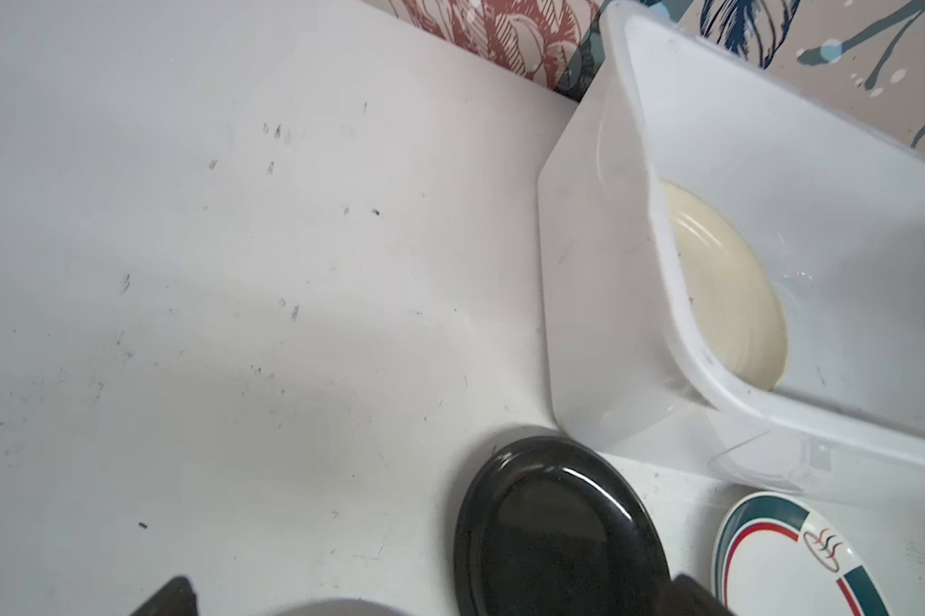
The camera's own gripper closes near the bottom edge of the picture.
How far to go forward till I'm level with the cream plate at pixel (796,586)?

About 17 centimeters

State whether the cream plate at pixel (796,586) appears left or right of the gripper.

Right

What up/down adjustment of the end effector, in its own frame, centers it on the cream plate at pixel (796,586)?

Down: 23 centimeters

